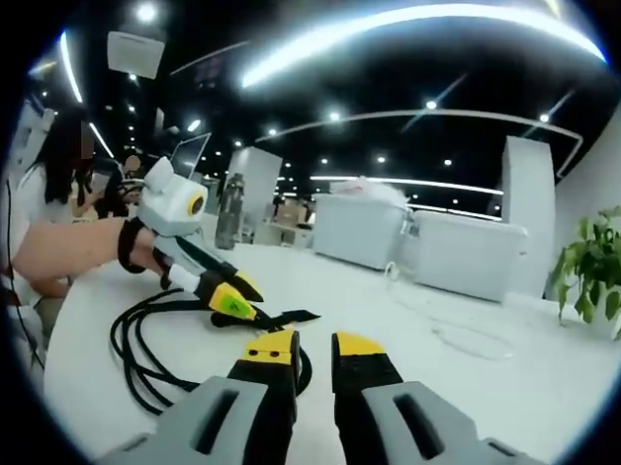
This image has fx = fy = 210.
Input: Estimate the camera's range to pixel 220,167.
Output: approximately 5.324 m
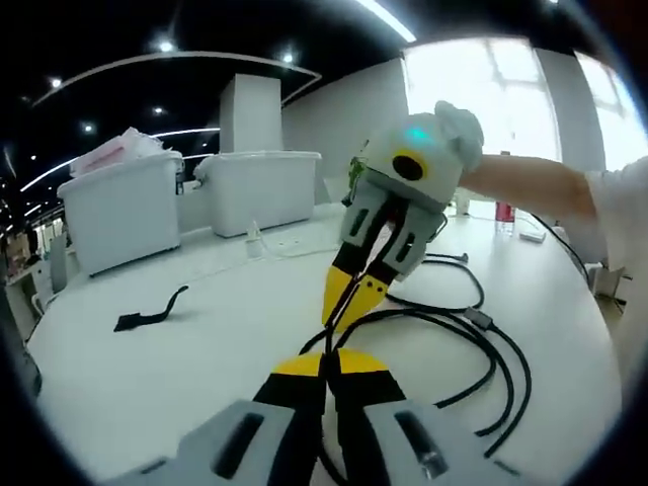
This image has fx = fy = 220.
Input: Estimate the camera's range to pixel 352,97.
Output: approximately 2.524 m
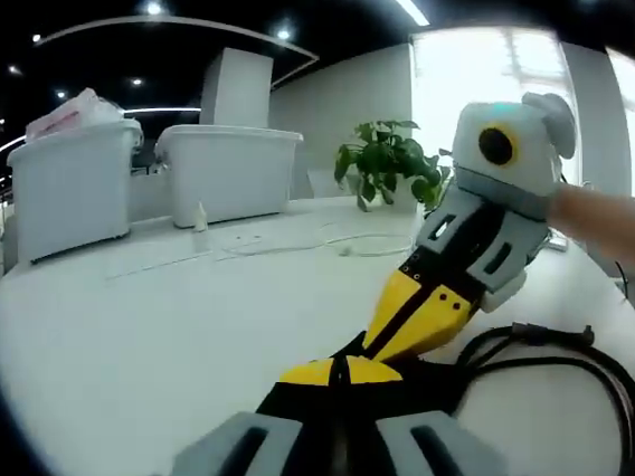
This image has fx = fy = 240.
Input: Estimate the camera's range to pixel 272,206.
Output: approximately 0.673 m
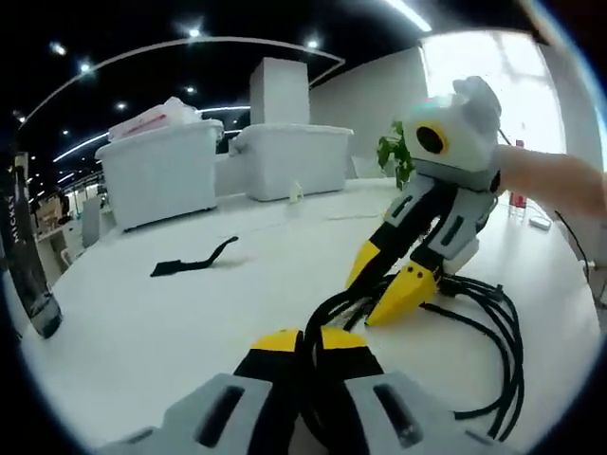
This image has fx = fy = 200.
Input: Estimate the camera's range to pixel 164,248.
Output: approximately 0.295 m
